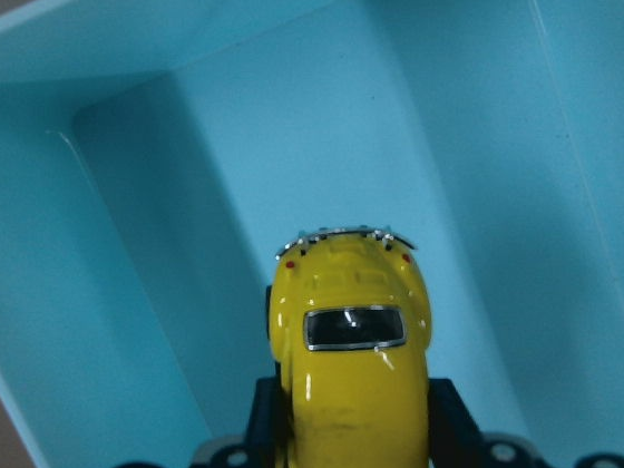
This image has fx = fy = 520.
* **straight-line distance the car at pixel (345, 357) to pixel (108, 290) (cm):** 14.7
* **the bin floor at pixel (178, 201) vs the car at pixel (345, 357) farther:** bin floor
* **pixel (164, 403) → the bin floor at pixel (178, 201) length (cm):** 9.8
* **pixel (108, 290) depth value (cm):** 23.7
